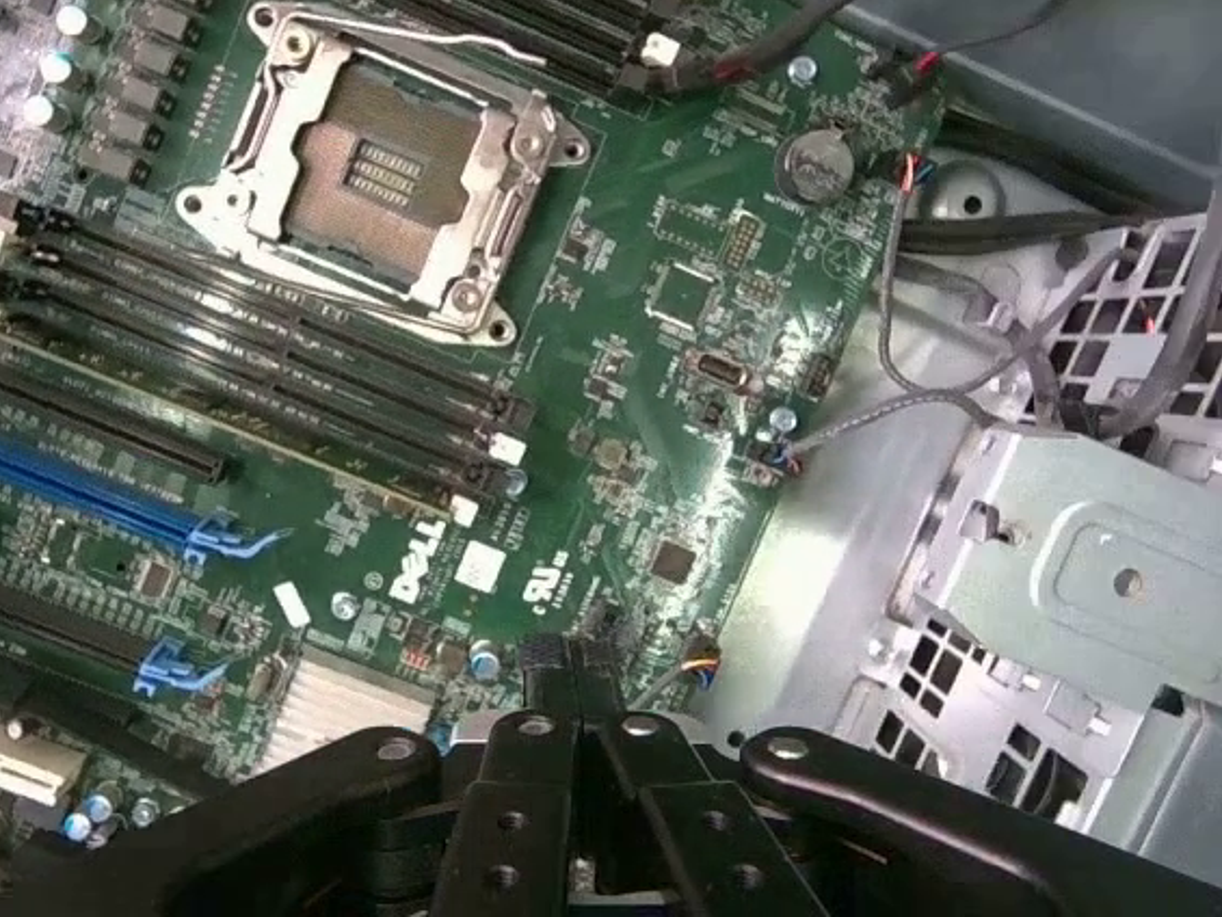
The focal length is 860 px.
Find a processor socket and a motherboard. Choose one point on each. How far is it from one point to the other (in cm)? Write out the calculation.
Processor socket: at (386, 165), depth ≈ 24.2 cm
Motherboard: at (319, 342), depth ≈ 24.5 cm
Offset in the image plane ≈ 5.4 cm
Depth offset = 24.5 − 24.2 = 0.3 cm
Total distance = √(offset in the image plane² + depth offset²) = √(5.4² + 0.3²) = 5.4 cm
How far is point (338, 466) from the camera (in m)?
0.244
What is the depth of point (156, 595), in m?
0.251
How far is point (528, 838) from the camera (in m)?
0.080
